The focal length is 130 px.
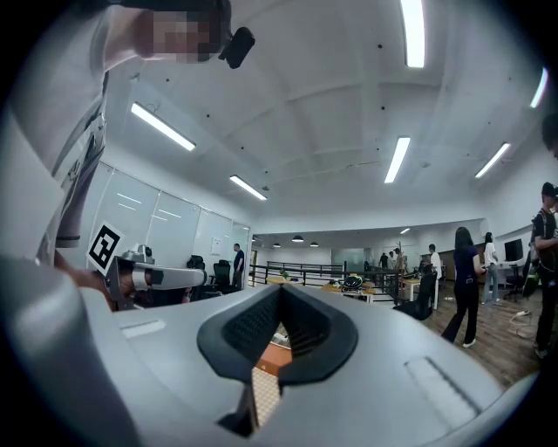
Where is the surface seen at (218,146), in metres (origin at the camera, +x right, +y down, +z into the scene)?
(-1.559, -1.792, 2.812)

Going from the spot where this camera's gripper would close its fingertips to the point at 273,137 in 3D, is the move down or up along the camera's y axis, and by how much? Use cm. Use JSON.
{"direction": "up", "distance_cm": 183.8}

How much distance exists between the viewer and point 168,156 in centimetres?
238.1

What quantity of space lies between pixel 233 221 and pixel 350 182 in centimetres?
394.6

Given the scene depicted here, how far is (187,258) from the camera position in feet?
8.454

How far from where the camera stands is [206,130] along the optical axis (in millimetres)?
2331

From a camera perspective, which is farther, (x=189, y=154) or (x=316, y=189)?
(x=316, y=189)

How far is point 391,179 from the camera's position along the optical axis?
201.1 cm

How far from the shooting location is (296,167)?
11.420 ft

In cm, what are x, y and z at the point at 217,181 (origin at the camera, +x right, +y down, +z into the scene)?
(-198.4, -116.5, 374.1)

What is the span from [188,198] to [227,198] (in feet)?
4.473

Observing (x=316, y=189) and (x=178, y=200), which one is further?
(x=316, y=189)

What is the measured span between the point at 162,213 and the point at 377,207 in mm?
5274

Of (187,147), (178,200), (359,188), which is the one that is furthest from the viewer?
(359,188)

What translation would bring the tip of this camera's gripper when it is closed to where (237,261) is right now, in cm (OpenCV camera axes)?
(-142.0, 134.0, 391.3)

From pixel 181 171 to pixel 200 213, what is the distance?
118.0 cm

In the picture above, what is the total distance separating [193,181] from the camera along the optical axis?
118.97 inches

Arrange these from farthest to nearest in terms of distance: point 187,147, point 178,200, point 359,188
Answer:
1. point 359,188
2. point 178,200
3. point 187,147

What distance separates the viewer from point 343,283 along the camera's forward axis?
213.2 centimetres

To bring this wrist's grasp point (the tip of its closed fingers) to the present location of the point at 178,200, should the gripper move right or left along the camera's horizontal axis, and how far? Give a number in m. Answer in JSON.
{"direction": "left", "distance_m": 2.393}

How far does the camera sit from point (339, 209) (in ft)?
12.214

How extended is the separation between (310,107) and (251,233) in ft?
13.833

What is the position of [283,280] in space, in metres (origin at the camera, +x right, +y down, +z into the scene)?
(0.057, 1.501, 2.987)

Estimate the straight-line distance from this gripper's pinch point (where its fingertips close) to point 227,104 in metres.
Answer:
2.911

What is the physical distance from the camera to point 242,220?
4.516 meters

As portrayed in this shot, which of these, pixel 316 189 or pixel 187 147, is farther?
pixel 316 189

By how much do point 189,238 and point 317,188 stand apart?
4051 mm
